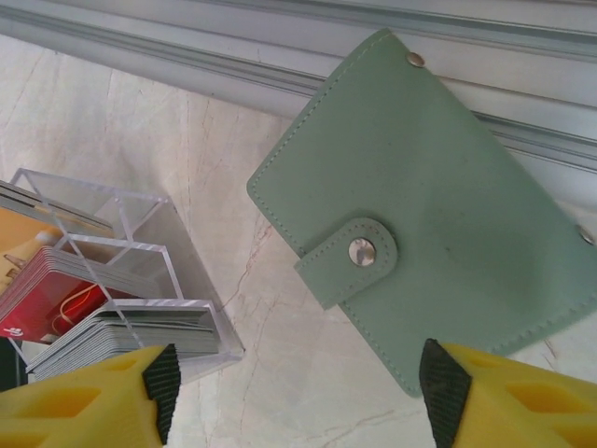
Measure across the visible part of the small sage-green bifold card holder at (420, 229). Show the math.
Physical size ≈ 10.3 cm
Edges: (304, 110), (523, 345)
Size in pixels = sqrt((523 - 304)^2 + (345 - 110)^2) = 321 px
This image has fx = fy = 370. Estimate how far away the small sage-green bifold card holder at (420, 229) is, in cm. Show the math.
Depth = focal length * physical size / size in pixels = 370 * 10.3 / 321 = 11.9 cm
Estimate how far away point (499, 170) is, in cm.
10.7
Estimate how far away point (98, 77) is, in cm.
21.6
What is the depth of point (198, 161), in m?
0.184
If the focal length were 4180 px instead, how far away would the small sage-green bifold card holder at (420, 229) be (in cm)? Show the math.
Depth = focal length * physical size / size in pixels = 4180 * 10.3 / 321 = 134.1 cm
